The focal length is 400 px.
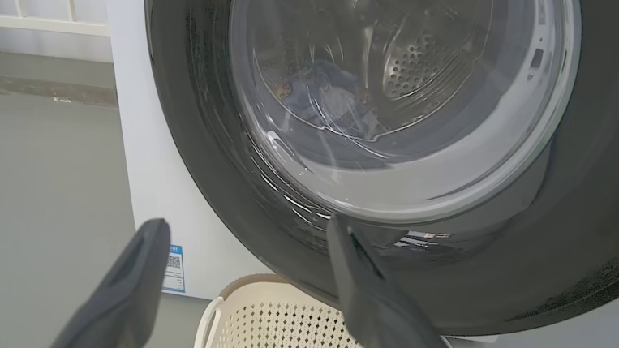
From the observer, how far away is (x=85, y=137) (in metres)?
1.040

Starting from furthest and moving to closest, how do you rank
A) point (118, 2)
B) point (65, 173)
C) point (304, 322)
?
point (65, 173)
point (304, 322)
point (118, 2)

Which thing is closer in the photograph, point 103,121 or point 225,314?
point 225,314

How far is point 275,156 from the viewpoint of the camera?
465 mm

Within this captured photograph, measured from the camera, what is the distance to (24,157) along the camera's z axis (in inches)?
36.60

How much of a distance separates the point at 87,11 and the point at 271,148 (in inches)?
38.65

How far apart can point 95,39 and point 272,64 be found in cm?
103.5

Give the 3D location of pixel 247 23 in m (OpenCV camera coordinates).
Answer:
(-0.066, -0.161, 0.414)

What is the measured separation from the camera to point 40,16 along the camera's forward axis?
109.7cm

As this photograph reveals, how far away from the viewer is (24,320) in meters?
0.570

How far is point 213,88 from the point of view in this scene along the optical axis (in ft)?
1.362

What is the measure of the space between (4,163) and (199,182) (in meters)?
0.768

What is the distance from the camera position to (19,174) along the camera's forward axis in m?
0.868

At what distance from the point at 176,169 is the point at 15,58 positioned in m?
1.175

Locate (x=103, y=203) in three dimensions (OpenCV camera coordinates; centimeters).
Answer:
(-44.9, 6.6, 81.9)

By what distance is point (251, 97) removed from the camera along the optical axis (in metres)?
0.450

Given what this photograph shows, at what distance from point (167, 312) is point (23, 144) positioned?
2.340 feet

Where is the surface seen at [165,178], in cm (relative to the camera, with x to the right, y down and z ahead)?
(-18.9, 0.7, 50.1)

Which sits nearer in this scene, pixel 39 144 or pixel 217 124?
pixel 217 124

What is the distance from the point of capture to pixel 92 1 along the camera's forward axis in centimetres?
106.8

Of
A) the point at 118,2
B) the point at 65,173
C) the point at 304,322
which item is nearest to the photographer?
the point at 118,2

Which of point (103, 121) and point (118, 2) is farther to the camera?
point (103, 121)

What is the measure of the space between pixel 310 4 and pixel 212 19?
0.102m
